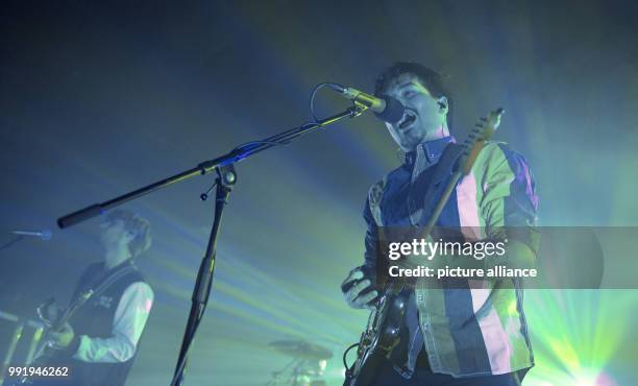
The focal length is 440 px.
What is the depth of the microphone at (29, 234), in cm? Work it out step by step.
Opposite edges: (12, 233), (51, 234)
Actual size across the view ≈ 36.8 cm
Size in pixels = √((51 − 12)² + (234 − 233)²) = 39 px
Distance from the camera = focal length × actual size ÷ size in pixels = 440 × 36.8 ÷ 39 = 415.2 cm
